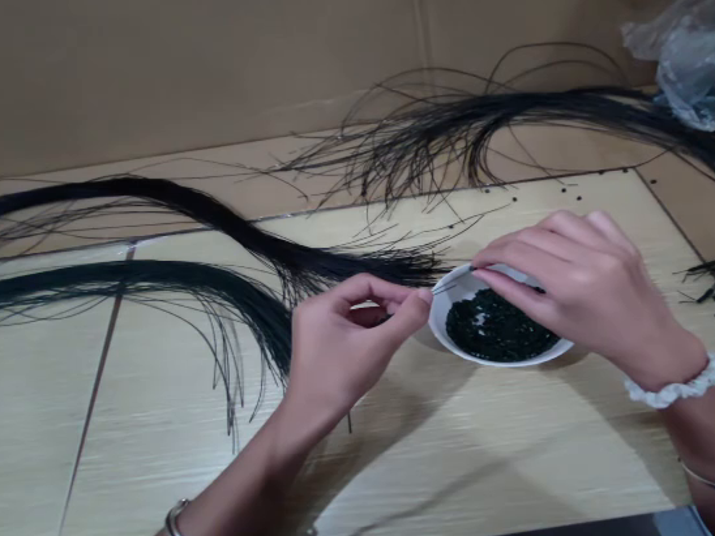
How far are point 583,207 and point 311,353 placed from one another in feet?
1.110

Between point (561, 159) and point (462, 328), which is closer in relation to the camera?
point (462, 328)

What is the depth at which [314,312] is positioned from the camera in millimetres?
239

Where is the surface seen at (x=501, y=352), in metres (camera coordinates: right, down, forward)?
(0.110, 0.086, 0.291)

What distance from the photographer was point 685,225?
1.135ft

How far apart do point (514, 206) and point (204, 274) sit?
0.323 metres

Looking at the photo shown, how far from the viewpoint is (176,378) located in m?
0.372

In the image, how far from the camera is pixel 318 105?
526mm

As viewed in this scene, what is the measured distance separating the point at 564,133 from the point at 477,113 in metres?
0.115

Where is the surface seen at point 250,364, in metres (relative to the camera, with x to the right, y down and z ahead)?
(-0.088, 0.110, 0.360)

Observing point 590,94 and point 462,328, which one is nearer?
point 462,328

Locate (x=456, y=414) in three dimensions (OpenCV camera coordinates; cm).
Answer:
(7.4, 14.9, 28.9)

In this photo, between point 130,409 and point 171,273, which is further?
point 171,273

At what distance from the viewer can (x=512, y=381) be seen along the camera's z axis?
29.3 centimetres

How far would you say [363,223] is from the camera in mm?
436

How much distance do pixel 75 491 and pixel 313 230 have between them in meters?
0.338

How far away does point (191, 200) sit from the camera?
19.78 inches

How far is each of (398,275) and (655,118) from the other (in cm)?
39.5

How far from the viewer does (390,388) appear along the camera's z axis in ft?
1.042

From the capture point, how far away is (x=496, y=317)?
0.326 meters

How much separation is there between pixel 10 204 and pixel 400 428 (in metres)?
0.561

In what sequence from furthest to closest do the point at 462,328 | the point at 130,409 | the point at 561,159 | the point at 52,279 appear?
the point at 52,279
the point at 561,159
the point at 130,409
the point at 462,328

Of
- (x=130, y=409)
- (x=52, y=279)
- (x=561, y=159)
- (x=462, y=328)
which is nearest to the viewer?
(x=462, y=328)
